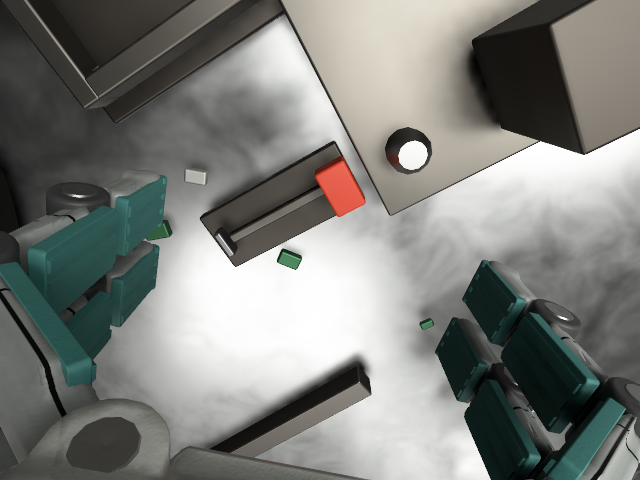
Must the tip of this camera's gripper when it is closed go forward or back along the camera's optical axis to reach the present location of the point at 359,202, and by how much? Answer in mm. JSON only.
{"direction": "forward", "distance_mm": 102}

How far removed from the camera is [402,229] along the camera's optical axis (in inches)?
12.12

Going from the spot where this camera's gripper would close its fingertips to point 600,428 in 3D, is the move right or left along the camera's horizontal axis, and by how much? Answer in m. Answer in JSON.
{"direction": "right", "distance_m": 0.058}

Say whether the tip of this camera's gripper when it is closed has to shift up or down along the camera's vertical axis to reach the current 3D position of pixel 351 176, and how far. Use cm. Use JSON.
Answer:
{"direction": "up", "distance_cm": 5.4}

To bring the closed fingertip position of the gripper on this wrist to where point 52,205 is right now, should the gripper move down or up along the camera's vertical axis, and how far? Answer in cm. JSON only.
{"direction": "up", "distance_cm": 2.2}

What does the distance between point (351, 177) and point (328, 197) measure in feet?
0.066

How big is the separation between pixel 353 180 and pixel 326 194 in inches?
0.79

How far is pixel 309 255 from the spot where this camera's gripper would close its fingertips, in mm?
170

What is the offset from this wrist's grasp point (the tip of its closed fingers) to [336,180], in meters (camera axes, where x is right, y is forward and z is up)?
(0.013, 0.096, 0.052)

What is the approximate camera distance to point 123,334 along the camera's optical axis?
355 mm

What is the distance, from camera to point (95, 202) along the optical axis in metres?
0.100

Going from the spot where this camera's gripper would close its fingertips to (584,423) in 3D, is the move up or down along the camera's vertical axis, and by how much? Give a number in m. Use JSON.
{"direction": "down", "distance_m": 0.025}

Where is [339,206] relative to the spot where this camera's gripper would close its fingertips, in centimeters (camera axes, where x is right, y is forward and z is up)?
(1.5, 10.4, 3.5)

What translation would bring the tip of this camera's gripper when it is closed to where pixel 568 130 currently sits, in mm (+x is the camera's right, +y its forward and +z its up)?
(114, 21, 62)

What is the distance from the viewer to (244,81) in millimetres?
263

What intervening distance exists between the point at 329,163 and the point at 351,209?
0.112 feet

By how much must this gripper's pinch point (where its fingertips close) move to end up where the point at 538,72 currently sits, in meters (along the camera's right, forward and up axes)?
(0.101, 0.022, 0.089)

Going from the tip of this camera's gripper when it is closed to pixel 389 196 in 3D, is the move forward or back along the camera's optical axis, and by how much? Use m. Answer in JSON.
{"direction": "forward", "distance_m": 0.117}

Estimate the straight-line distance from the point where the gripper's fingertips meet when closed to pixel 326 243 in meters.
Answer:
0.166

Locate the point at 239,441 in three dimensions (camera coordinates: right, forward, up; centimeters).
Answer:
(-8.4, 39.3, -21.1)
